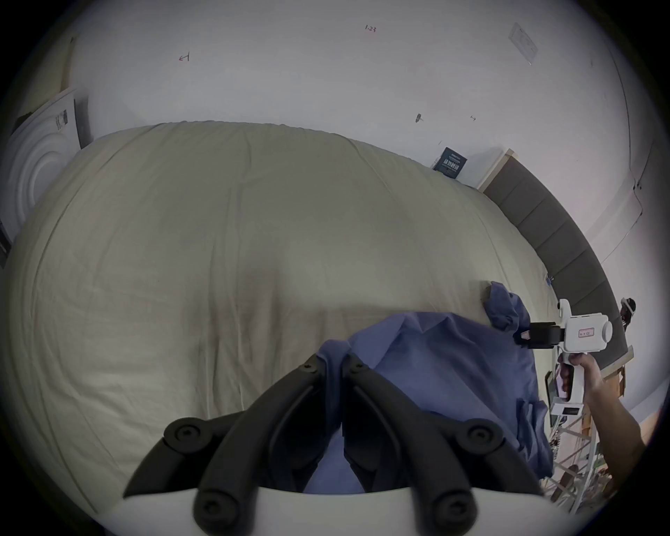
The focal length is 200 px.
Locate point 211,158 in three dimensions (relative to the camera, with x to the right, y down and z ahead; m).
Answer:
(-0.262, -0.233, 0.327)

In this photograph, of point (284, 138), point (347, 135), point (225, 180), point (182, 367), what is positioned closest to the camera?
point (182, 367)

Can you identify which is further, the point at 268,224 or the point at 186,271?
the point at 268,224

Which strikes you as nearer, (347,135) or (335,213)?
(335,213)

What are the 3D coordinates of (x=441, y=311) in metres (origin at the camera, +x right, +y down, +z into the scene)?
(0.165, 0.067, 0.277)

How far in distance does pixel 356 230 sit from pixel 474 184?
1114 millimetres

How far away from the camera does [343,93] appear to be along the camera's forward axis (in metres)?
0.55

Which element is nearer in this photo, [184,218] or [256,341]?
[256,341]

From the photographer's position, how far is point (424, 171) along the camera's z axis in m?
0.69

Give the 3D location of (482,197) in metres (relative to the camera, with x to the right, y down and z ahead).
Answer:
(0.772, -0.376, 0.817)

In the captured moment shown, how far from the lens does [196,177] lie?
0.28 m

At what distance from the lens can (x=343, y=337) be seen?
0.21m

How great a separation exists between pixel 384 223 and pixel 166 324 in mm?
365

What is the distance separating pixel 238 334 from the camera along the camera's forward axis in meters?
0.18

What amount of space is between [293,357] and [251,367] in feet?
0.14

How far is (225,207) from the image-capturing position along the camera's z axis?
261 millimetres

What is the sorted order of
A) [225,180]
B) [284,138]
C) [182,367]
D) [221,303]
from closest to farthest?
[182,367] → [221,303] → [225,180] → [284,138]

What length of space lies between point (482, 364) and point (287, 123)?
0.90 meters

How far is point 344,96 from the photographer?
1.838ft

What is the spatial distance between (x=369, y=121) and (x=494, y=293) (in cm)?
75.6

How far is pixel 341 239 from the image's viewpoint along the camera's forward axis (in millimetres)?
294

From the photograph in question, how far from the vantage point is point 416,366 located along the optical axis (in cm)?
20.0

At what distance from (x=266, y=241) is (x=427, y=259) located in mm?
275
